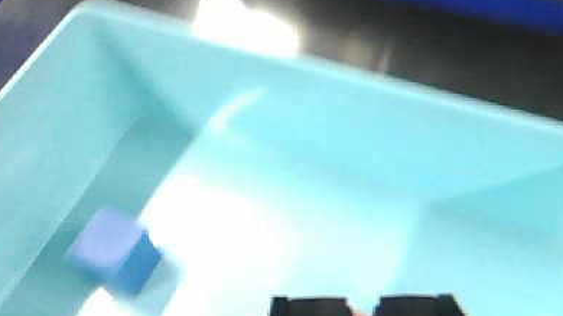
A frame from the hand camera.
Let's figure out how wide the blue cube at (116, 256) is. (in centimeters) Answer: about 4.6 cm
